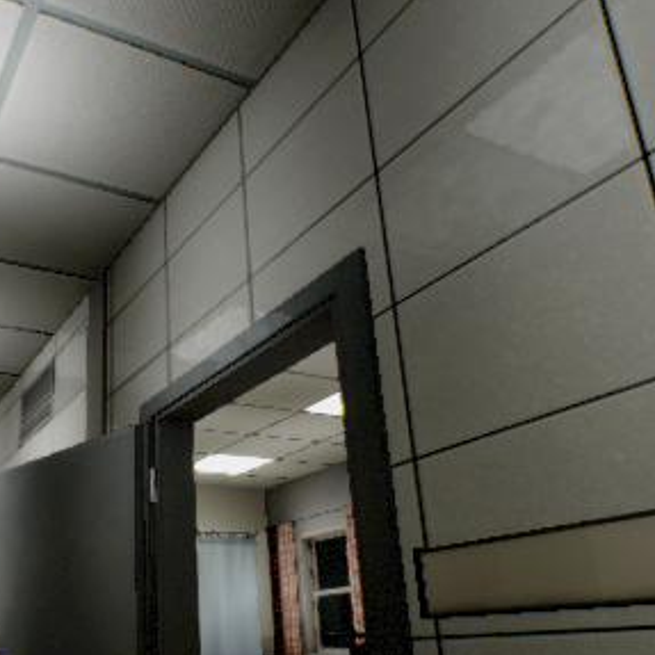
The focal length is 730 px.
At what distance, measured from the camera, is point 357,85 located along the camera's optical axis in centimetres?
272

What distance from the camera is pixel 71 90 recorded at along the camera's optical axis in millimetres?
3178

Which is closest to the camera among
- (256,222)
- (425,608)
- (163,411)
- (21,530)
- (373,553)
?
(425,608)

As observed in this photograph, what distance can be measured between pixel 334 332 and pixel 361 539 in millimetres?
721

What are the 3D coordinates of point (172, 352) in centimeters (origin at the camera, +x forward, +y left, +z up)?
(364, 80, -14)

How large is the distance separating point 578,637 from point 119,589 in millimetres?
2394

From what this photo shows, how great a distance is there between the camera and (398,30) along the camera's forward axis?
2.58 m

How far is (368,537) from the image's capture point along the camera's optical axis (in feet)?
7.24

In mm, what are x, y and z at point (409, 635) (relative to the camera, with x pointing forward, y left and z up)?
(2026, -219, -866)

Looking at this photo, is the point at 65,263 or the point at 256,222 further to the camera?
the point at 65,263

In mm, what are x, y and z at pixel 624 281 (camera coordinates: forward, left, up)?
(1747, -636, 90)

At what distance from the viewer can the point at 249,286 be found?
3.10 m

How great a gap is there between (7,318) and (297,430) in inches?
166

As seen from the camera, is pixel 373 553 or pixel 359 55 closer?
pixel 373 553

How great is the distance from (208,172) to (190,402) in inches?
44.8

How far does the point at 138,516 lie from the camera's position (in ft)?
11.3

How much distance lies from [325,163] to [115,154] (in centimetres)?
135

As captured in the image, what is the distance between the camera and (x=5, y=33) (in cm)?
285

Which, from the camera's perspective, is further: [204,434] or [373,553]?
[204,434]

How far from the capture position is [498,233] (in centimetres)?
206

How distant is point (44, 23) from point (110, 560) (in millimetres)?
2437

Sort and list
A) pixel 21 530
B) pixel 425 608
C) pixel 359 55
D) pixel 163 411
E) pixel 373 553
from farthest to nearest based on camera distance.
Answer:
pixel 21 530
pixel 163 411
pixel 359 55
pixel 373 553
pixel 425 608

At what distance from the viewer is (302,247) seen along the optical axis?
282 cm
